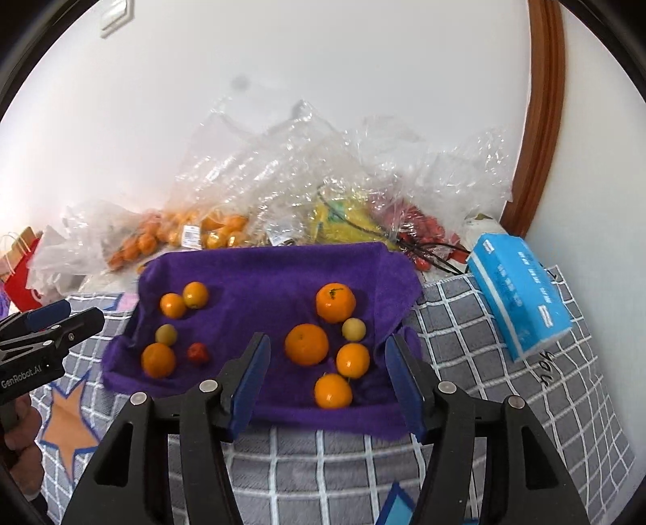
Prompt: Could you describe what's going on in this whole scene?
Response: Several round fruits, mostly orange, sit on a purple cloth spread over a grey checked tablecloth. Clear plastic bags of more fruit rest against a white wall behind it, and black gripper jaws with blue tips reach in from the front.

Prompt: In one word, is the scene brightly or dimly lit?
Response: Brightly

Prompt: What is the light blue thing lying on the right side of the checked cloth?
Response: It is a light blue package with white lettering.

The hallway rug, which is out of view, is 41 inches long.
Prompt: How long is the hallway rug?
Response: 41 inches

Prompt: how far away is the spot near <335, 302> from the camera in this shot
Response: 0.251 m

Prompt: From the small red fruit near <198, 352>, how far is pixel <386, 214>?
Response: 0.282 m

